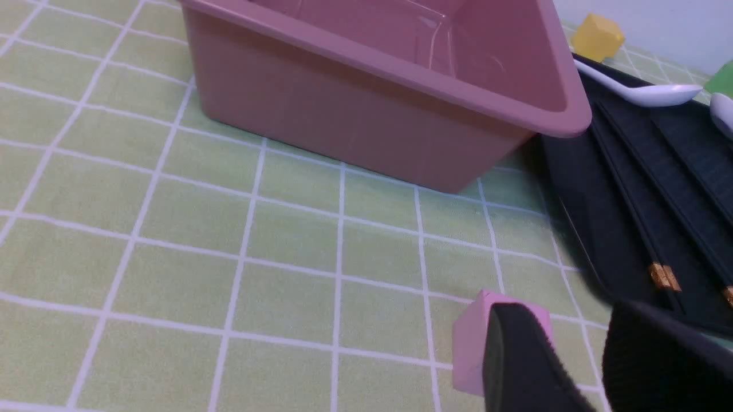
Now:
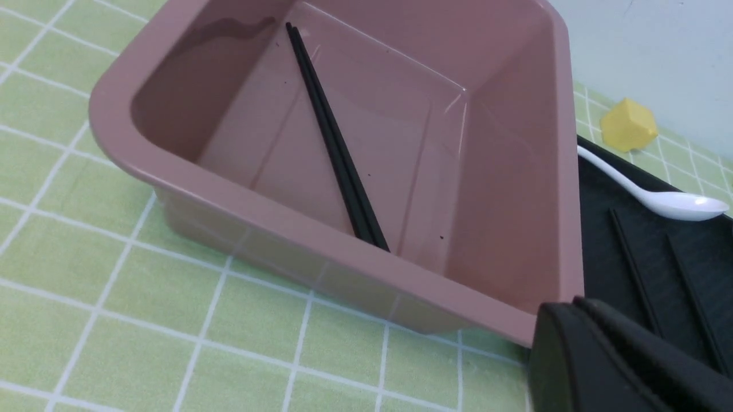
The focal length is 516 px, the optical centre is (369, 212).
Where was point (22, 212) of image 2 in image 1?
[74, 106]
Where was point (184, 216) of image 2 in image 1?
[224, 83]
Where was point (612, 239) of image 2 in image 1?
[603, 123]
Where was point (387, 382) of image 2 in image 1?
[425, 228]
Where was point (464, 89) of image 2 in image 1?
[443, 16]
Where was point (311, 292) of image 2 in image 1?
[343, 163]
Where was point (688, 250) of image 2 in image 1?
[674, 132]
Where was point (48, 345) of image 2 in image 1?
[120, 199]
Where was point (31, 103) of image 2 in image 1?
[65, 29]
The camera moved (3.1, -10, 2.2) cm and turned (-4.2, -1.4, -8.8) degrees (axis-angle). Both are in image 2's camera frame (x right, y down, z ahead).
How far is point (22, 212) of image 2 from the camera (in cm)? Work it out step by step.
Same point in image 1: (74, 106)
Lens distortion: small
Corrected for the turn = (74, 106) rotated by (4.2, 1.4, 8.8) degrees = (107, 24)
Disparity in y = 24 - 212 = -188 px
Pixels from centre = 24 - 212 = -188 px
Depth = (focal length × move down - pixels from centre × move ahead) / disparity = (516 × (-10) - (-188) × 2.2) / (-188) = (-5160 - (-413.6)) / (-188) = -4746.4 / (-188) = 25.2 cm
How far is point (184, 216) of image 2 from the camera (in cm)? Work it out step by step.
Same point in image 1: (224, 83)
Lens distortion: small
Corrected for the turn = (224, 83) rotated by (4.2, 1.4, 8.8) degrees = (259, 23)
Disparity in y = 23 - 216 = -193 px
Pixels from centre = 23 - 212 = -189 px
Depth = (focal length × move down - pixels from centre × move ahead) / disparity = (516 × (-10) - (-189) × 2.2) / (-193) = (-5160 - (-415.8)) / (-193) = -4744.2 / (-193) = 24.6 cm
